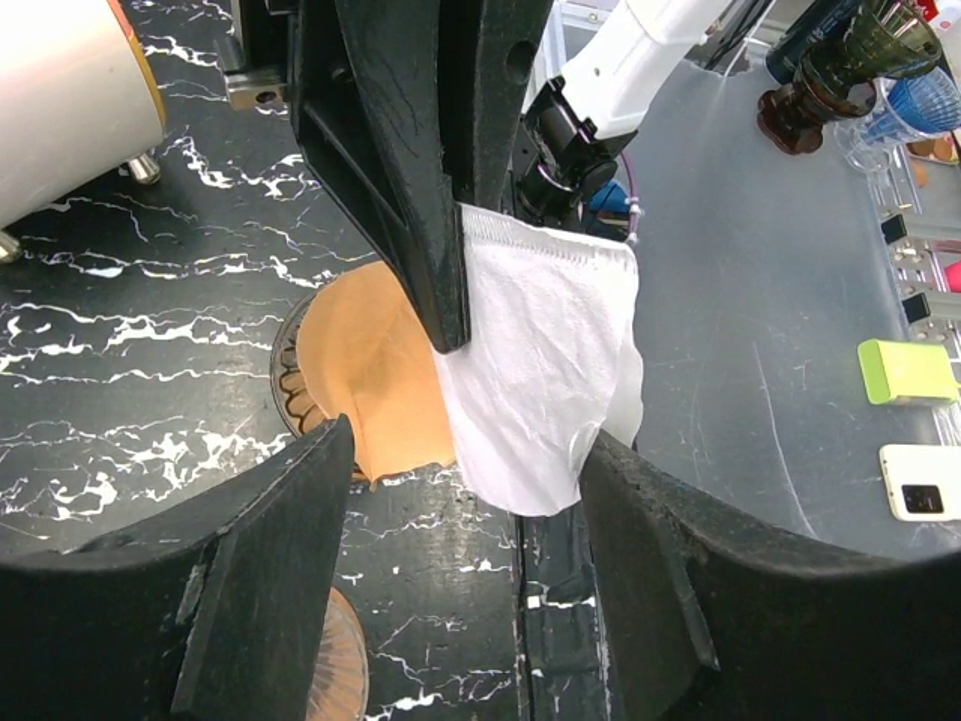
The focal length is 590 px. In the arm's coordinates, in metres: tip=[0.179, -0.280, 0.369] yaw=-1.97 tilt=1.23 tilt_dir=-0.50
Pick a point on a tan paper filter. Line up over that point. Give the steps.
Tan paper filter: at (365, 361)
Spot straight below the gripper: (350, 534)
Gap right in the picture ≈ -0.010 m (measured parallel to the ground, though from here the point appears right of the landing spot)
Gap up in the picture ≈ 0.088 m
Picture right, in the arm's axes = (cos(yaw), sin(yaw)) = (cos(-1.97), sin(-1.97)) = (-0.389, -0.921)
Picture up, in the arm's axes = (-sin(yaw), cos(yaw)) = (0.921, -0.389)
Move = gap right · picture right + gap up · picture up = -0.010 · (-0.389, -0.921) + 0.088 · (0.921, -0.389) = (0.085, -0.025) m
New position = tip + move = (0.179, -0.280) + (0.085, -0.025) = (0.264, -0.305) m
Length of the move = √(0.085² + (-0.025)²) = 0.089 m
Lined up already (within 0.02 m)? 0.089 ≥ 0.02, so no
